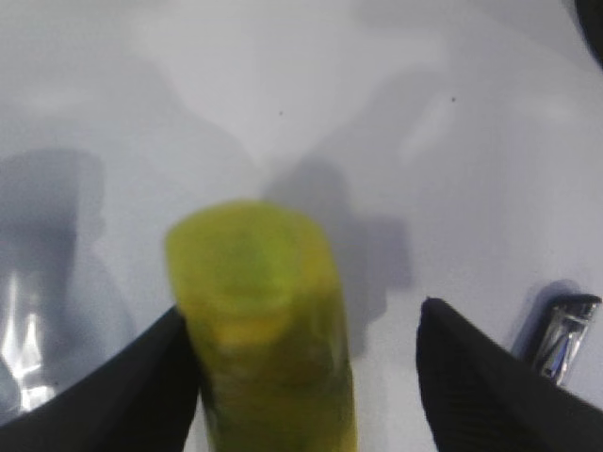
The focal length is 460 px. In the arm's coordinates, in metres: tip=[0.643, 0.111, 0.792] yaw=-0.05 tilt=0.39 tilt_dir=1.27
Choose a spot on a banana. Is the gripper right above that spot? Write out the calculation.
Banana: pixel (264, 320)
Where the gripper would land: (310, 332)
Error right in the picture: about -0.012 m
Error up in the picture: about 0.007 m
Picture right, in the arm's axes = (cos(yaw), sin(yaw)) = (cos(-0.05), sin(-0.05)) = (0.999, -0.050)
Picture up, in the arm's axes = (-sin(yaw), cos(yaw)) = (0.050, 0.999)
Move = error right * picture right + error up * picture up = -0.012 * (0.999, -0.050) + 0.007 * (0.050, 0.999) = (-0.012, 0.008) m
Target = tip + move = (0.643, 0.111) + (-0.012, 0.008) = (0.631, 0.119) m
Distance to move = sqrt((-0.012)^2 + 0.008^2) = 0.014 m
Lined up (within 0.02 m)? 0.014 < 0.02, so yes
